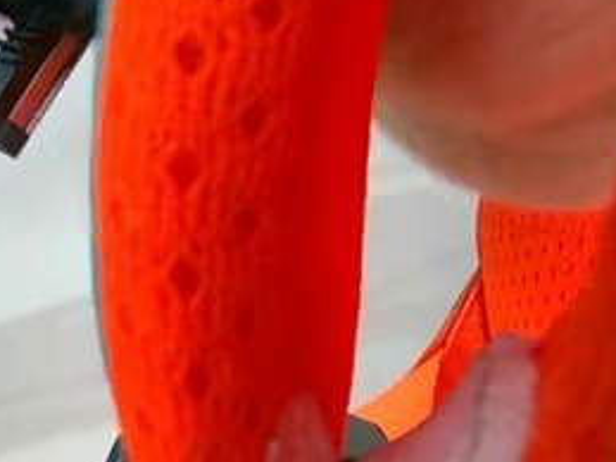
Query: what depth is the orange strap @ column 224, row 325 at
(Unit: cm)
Result: ~5.4 cm
Query: what depth is the surface at column 445, row 410 at
(Unit: cm)
Result: ~5.9 cm
Query: what depth is the surface at column 134, row 320 at
(Unit: cm)
Result: ~5.4 cm
